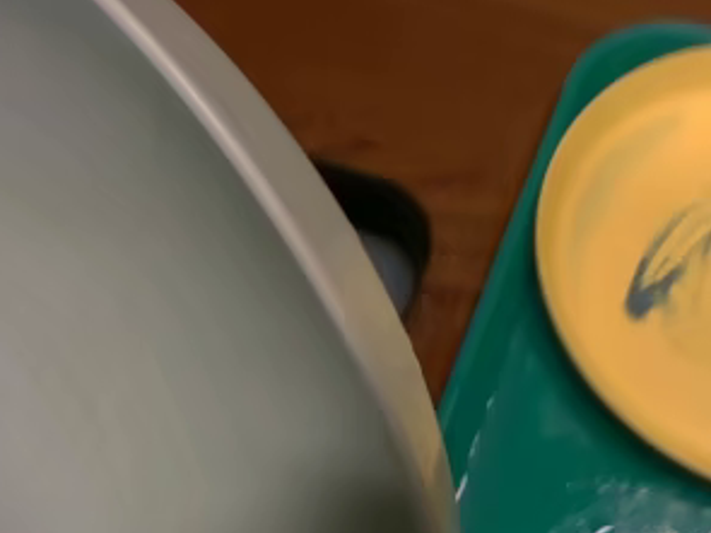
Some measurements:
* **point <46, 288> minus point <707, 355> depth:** -5.9 inches
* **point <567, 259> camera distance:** 11.3 inches
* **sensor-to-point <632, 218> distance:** 11.6 inches
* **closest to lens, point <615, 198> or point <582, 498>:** Point <582, 498>
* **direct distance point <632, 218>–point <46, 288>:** 9.2 inches
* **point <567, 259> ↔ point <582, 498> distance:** 3.4 inches
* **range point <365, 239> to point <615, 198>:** 3.9 inches
